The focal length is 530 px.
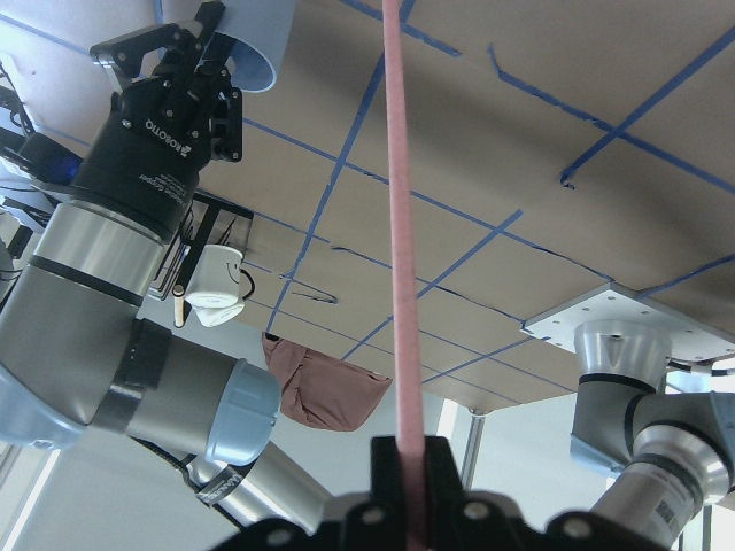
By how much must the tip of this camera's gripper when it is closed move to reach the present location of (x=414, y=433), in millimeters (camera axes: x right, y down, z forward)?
(0, -16, -14)

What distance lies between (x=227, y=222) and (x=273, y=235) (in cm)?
8.4

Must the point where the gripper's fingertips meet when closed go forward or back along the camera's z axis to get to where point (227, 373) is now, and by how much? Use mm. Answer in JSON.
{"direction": "forward", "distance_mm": 221}

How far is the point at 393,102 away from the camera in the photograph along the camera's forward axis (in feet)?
0.678

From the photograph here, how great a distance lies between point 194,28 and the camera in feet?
1.260

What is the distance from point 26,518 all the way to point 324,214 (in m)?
2.262

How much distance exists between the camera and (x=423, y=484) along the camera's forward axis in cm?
13.8

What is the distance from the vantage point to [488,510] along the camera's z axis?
0.113m

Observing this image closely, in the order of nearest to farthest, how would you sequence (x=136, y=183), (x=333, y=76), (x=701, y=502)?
(x=136, y=183)
(x=333, y=76)
(x=701, y=502)

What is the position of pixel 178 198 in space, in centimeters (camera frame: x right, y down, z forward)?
(-13.6, -5.2, 36.9)

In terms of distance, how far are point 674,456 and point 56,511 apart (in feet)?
8.149

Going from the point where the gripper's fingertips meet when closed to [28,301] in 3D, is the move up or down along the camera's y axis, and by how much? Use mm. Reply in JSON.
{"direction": "up", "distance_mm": 42}

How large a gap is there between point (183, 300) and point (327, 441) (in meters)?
1.855

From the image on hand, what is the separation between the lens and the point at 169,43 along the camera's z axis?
36.6cm

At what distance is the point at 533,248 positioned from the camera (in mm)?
768

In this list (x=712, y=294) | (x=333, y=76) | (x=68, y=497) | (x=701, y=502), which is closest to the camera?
(x=333, y=76)

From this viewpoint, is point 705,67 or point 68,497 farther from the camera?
point 68,497

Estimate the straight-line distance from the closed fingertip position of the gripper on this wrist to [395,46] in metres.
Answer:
0.170

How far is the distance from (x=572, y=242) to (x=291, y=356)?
197.3 centimetres

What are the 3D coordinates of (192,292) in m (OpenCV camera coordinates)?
(-0.292, 0.032, 0.853)

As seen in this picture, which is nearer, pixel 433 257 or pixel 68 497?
pixel 433 257

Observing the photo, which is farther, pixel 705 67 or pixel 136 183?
pixel 705 67

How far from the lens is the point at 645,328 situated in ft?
2.758

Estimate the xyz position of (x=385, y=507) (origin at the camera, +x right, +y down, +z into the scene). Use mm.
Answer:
(2, 51, 114)

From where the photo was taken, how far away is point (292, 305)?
4.274 ft

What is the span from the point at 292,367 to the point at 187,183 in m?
2.235

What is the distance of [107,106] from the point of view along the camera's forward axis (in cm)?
74.7
